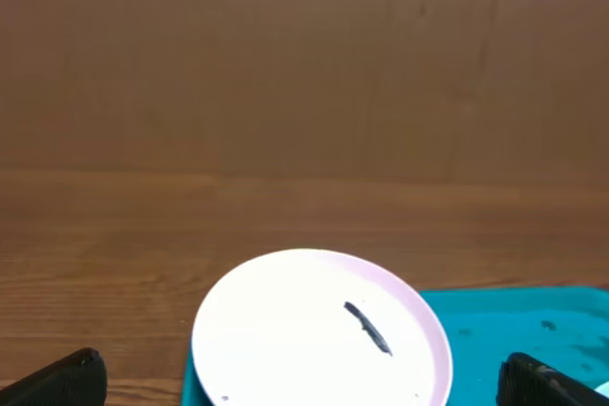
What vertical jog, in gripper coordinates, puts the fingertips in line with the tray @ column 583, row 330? 17 centimeters down
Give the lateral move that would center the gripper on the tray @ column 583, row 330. 25 centimeters right
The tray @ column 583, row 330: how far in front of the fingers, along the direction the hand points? 21 centimeters
